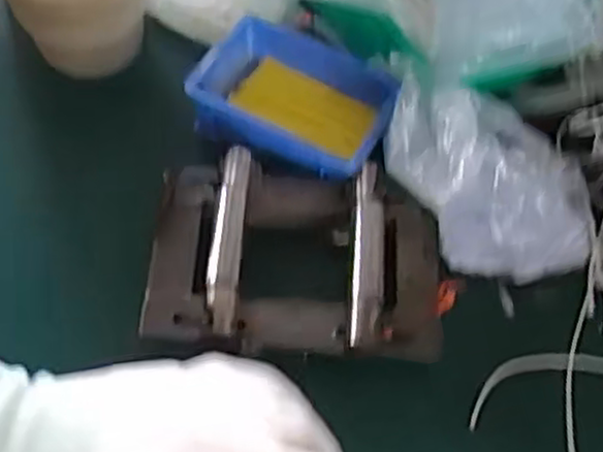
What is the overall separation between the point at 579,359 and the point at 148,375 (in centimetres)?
35.0

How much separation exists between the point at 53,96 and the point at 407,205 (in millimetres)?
316

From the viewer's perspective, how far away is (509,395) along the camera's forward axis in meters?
0.511

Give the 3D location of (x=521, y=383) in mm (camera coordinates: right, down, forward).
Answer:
(150, 107, 516)

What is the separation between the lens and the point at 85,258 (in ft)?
2.174

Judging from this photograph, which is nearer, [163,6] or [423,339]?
[423,339]

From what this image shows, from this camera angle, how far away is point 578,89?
2.016 ft

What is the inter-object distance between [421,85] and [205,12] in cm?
19.9

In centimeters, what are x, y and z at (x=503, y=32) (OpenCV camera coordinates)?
(14.9, -14.3, 56.0)

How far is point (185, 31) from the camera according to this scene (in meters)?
0.632

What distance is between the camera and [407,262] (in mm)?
533

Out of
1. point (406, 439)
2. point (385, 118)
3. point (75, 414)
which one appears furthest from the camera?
point (385, 118)

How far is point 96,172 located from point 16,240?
0.300ft

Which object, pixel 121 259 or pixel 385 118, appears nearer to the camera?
pixel 385 118

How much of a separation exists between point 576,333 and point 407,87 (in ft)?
0.694

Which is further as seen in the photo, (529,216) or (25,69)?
(25,69)

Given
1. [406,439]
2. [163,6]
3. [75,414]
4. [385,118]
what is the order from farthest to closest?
[163,6] > [385,118] > [406,439] > [75,414]

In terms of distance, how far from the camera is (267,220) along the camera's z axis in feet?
1.805

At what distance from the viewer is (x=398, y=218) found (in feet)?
1.797

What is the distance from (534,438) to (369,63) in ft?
0.979

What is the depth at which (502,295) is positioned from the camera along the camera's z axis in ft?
1.778

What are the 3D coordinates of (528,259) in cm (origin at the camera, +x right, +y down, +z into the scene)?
(16.4, 2.4, 54.7)

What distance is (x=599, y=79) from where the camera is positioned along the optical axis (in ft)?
2.153
